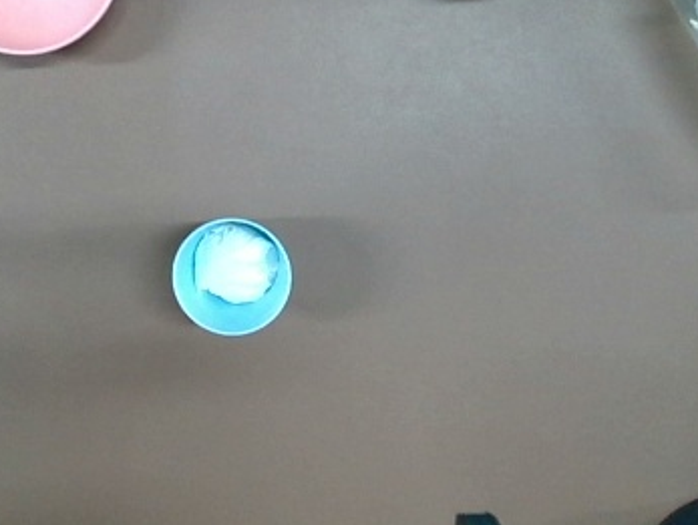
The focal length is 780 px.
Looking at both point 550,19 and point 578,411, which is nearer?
point 550,19

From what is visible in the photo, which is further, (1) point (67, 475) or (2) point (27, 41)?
(1) point (67, 475)

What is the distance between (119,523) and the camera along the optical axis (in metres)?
0.609

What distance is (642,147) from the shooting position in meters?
0.586

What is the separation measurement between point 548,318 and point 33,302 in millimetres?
390

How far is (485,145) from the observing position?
22.75 inches

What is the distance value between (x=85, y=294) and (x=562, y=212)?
362mm

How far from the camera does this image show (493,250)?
0.592 metres

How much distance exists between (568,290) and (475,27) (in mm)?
207

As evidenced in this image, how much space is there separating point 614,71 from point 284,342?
0.313m

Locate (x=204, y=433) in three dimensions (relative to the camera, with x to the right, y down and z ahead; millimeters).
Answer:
(-113, 133, 601)

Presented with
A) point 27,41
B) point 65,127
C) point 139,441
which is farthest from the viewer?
point 139,441

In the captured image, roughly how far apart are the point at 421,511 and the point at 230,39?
39.1 cm

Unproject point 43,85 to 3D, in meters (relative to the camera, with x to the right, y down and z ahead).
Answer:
(-0.223, -0.129, 0.547)

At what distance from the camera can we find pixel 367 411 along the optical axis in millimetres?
607

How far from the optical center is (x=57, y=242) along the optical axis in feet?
1.862

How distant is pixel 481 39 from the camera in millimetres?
565

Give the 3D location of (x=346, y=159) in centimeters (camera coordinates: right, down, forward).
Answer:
(-0.2, -7.5, 57.3)

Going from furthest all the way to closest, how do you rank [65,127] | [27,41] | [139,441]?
1. [139,441]
2. [65,127]
3. [27,41]

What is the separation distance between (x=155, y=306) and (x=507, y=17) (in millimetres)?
334

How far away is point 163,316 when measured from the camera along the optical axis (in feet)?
1.914

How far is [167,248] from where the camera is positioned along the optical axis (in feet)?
1.886

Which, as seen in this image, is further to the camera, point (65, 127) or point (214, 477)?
point (214, 477)
